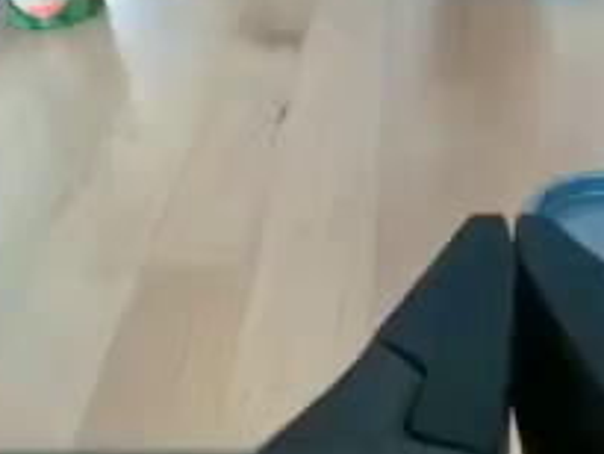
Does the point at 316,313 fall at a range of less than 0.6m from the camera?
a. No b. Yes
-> b
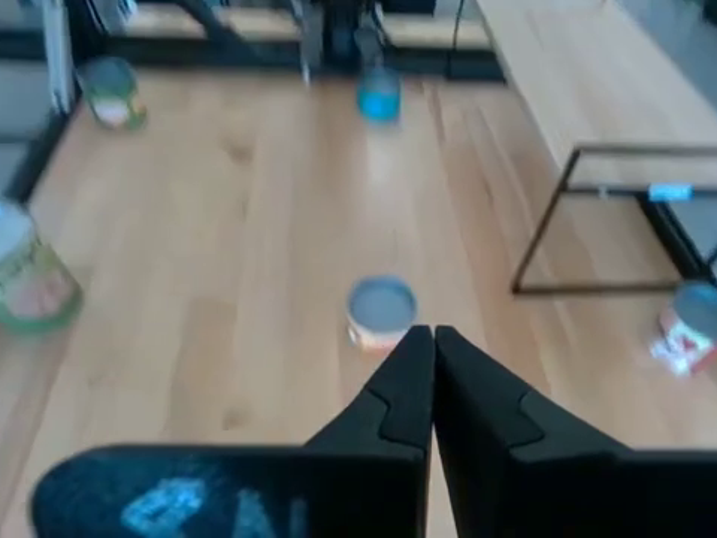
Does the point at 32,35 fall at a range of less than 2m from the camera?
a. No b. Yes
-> b
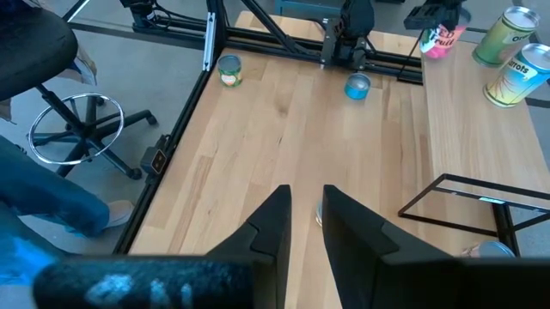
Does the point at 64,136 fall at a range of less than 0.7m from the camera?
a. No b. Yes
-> a
